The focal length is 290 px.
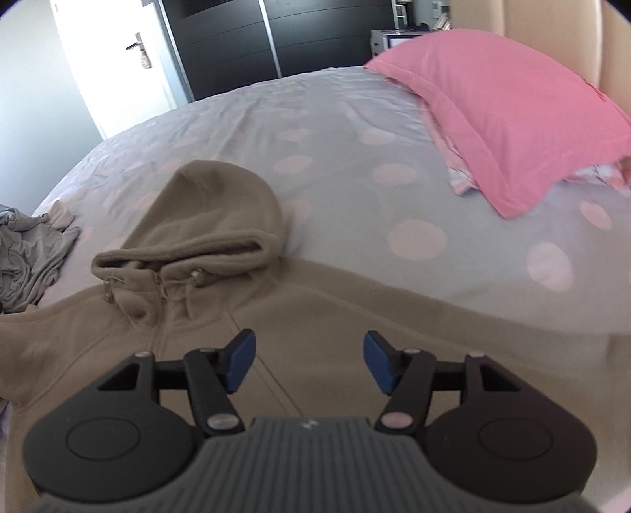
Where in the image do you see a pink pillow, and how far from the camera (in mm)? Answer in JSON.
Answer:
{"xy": [493, 106], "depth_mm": 373}

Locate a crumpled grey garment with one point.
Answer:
(27, 257)

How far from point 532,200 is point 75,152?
2.701m

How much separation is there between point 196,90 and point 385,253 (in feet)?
7.454

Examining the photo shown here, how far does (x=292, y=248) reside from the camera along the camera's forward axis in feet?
1.211

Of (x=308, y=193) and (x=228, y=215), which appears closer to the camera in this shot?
(x=228, y=215)

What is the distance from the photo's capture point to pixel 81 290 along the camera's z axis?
37.0 cm

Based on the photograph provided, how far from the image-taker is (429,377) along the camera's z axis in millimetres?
75

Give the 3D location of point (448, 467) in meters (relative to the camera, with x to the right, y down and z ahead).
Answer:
(0.025, 0.037, 0.041)

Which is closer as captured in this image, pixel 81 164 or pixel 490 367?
pixel 490 367

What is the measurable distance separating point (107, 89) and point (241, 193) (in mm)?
2434

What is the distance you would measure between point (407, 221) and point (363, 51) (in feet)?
6.459

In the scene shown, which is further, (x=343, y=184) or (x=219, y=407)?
(x=343, y=184)

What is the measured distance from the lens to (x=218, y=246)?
31.7 cm

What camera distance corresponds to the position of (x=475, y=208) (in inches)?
14.21

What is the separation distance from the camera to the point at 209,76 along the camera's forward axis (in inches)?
71.03

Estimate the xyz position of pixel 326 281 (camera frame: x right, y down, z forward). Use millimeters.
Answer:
(13, 16, 294)

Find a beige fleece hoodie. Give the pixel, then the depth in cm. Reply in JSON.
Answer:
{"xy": [316, 316], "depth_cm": 27.6}

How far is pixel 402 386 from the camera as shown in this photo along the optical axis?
0.231 ft

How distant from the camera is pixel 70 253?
489 millimetres
